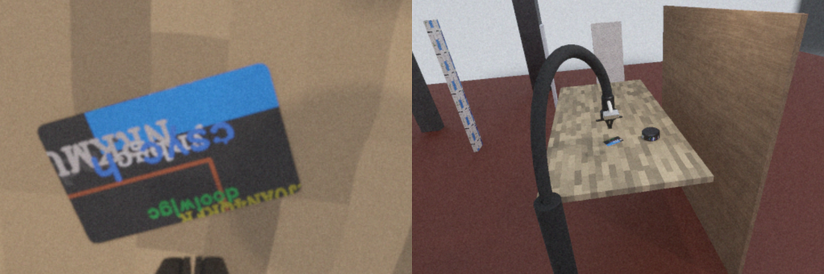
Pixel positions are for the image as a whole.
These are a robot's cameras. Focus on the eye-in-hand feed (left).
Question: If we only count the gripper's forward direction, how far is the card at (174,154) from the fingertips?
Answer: That'd be 7 cm.

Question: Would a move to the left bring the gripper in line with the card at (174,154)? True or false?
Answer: true

